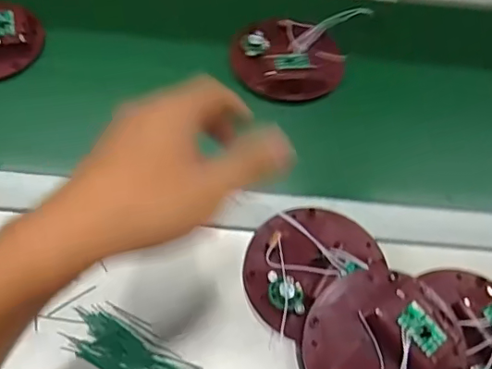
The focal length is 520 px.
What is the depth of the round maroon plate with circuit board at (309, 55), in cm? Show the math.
Endpoints: (239, 33), (372, 15)
Real span ≈ 14.7 cm
Apparent span = sqrt((372 - 239)^2 + (33 - 15)^2) = 134 px
Depth = focal length * real span / apparent span = 520 * 14.7 / 134 = 57.0 cm
